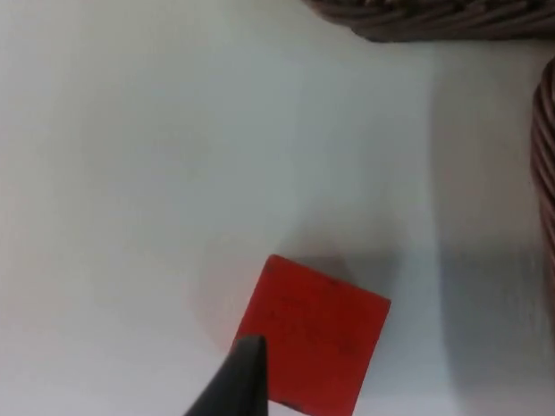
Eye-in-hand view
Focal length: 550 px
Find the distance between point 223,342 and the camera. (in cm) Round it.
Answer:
approximately 24 cm
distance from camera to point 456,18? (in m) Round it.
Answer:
approximately 0.19 m
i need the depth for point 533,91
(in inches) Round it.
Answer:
approximately 10 in
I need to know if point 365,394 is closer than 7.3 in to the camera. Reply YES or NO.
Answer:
NO
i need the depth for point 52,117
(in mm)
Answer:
approximately 256 mm
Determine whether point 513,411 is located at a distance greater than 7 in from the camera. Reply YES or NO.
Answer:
YES
